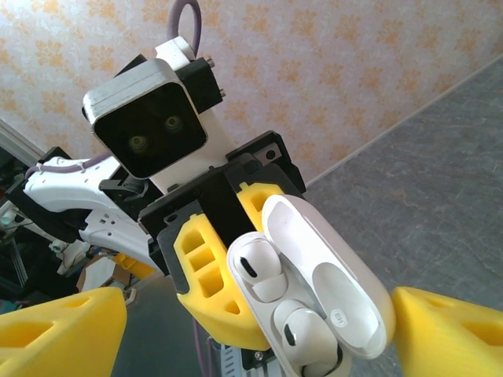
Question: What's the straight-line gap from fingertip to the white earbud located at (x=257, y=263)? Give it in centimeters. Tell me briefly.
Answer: Distance is 1.4 cm.

